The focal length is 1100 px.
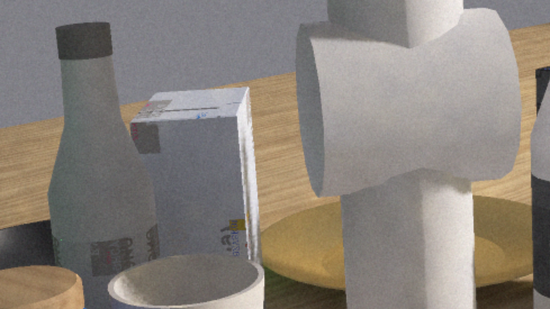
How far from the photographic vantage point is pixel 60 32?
0.60 meters

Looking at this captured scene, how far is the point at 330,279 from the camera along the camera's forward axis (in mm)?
833

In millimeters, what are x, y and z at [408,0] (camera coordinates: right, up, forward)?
(67, 77, 549)

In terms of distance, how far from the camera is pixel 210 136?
0.67 m

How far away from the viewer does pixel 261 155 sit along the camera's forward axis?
4.178 feet

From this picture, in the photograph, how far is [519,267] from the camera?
0.82 m

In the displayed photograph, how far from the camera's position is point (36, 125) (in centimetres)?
155.1

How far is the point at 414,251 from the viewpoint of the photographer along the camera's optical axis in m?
0.57

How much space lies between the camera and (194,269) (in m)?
0.60

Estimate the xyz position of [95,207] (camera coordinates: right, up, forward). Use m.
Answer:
(-0.098, -0.029, 0.600)

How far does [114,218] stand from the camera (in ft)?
1.98

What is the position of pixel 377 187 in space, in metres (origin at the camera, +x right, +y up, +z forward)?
(0.053, -0.017, 0.570)
